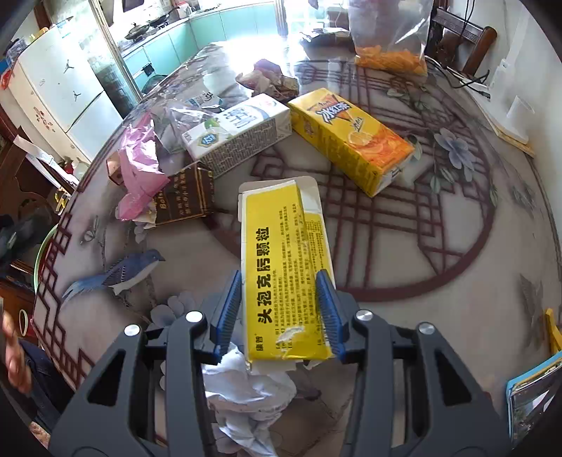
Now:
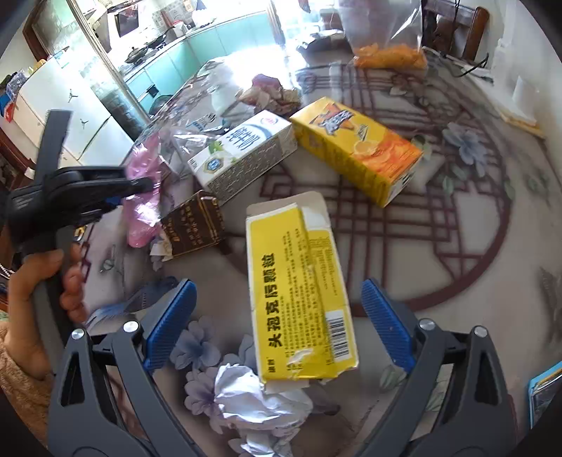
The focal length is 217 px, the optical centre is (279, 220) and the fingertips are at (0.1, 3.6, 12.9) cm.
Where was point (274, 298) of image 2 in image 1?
[266, 272]
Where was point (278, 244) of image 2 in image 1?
[274, 218]
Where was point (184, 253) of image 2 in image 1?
[169, 222]
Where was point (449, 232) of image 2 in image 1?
[434, 228]
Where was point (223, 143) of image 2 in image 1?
[220, 120]
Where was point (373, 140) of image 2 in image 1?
[367, 132]
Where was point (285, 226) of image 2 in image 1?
[282, 201]
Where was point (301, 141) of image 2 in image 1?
[296, 127]
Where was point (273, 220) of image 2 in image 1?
[270, 195]
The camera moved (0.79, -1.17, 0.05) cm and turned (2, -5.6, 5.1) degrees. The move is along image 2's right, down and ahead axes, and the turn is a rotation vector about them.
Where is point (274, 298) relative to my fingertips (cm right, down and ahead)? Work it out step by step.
In image 1: (266, 272)
Lens distortion: too large to triangulate
Estimated depth: about 11.6 cm
Right of the camera: about -0.3 cm
Down from the camera: about 4.4 cm
From the fingertips = (right, down, depth) - fingertips = (-0.3, 4.4, 11.6) - (0.1, 3.6, 12.9) = (-0.4, 0.8, -1.3) cm
Would closing now pinch that exact spot? yes
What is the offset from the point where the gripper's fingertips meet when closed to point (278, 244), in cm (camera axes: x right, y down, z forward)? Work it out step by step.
In image 1: (274, 218)
Lens distortion: small
Corrected for the turn = (274, 218) rotated by (-2, 5.6, -5.1) degrees = (295, 225)
Parallax in y = 225 - 244 = -19 px
Pixels from centre = 225 - 220 = 5 px
Depth = (focal length * move down - pixels from centre * move ahead) / parallax = (217 * (-1.17) - 5 * 0.05) / (-19) = (-253.89 - 0.25) / (-19) = -254.14 / (-19) = 13.4 cm
Right of the camera = (x - centre x) * depth / focal length = (278 - 279) * 13.4 / 217 = -0.1 cm
Down from the camera = (y - centre y) * depth / focal length = (244 - 220) * 13.4 / 217 = 1.5 cm
From the fingertips = (right, down, depth) - fingertips = (-0.1, 1.5, 13.4) - (0.1, 3.6, 12.9) = (-0.2, -2.1, 0.5) cm
Would closing now pinch that exact spot? no
